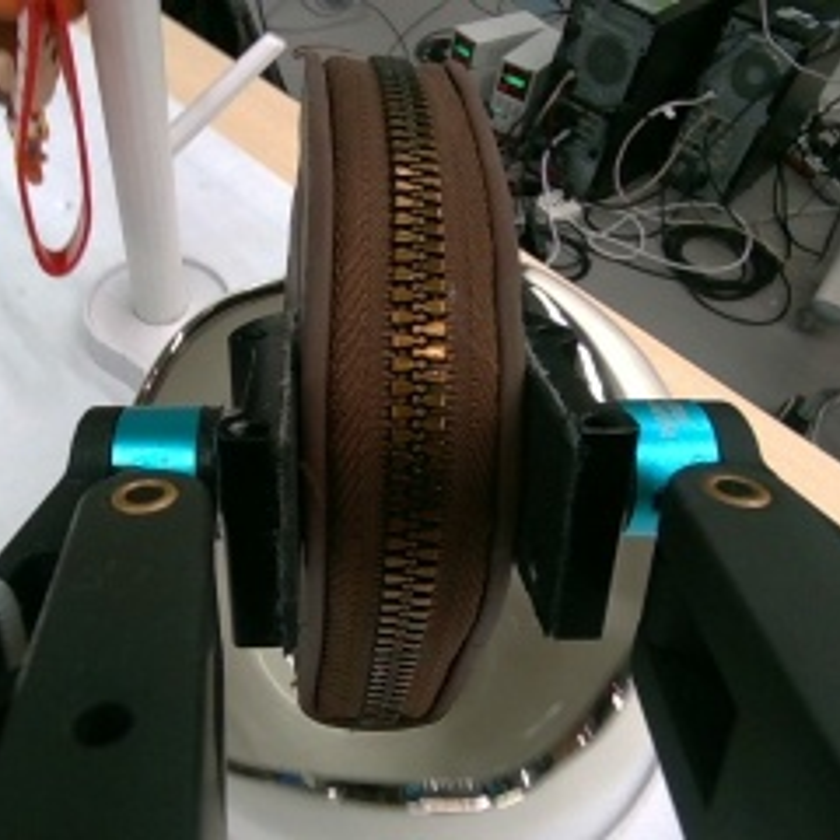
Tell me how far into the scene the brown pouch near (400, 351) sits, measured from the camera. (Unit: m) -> Approx. 0.093 metres.
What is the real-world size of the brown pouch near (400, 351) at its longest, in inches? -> Approx. 4.0 inches.
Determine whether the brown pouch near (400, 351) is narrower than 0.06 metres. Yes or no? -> Yes.
